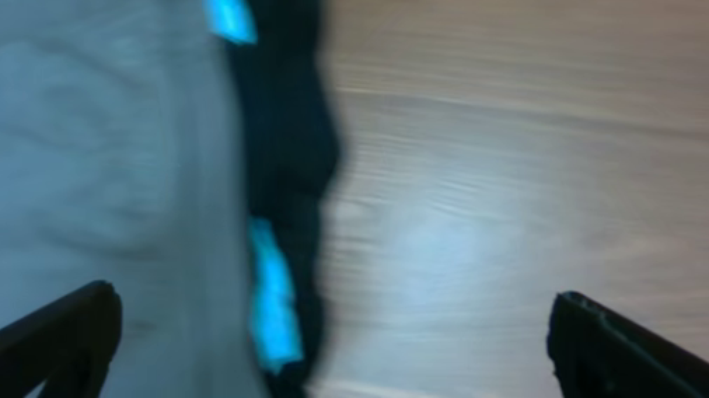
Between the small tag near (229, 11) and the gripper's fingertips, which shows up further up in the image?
The small tag near (229, 11) is further up in the image.
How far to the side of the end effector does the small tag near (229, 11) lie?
The left-right offset of the small tag near (229, 11) with respect to the end effector is 0.083 m to the left.
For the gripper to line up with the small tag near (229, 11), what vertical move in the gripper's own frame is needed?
The up/down move of the end effector in its own frame that lines it up with the small tag near (229, 11) is 0.012 m up.
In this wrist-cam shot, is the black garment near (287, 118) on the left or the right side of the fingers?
Compared with the jaws, the black garment near (287, 118) is off to the left.
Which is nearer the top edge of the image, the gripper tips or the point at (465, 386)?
The gripper tips are closer to the top edge than the point at (465, 386).
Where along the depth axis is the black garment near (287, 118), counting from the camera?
The black garment near (287, 118) has a depth from the camera of 0.323 m.
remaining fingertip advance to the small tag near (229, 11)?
To be level with the small tag near (229, 11), the gripper must still advance 0.284 m.
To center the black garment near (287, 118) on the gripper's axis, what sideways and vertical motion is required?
To line the gripper up with the black garment near (287, 118) in its own frame, it should move 0.035 m to the left and 0.052 m down.
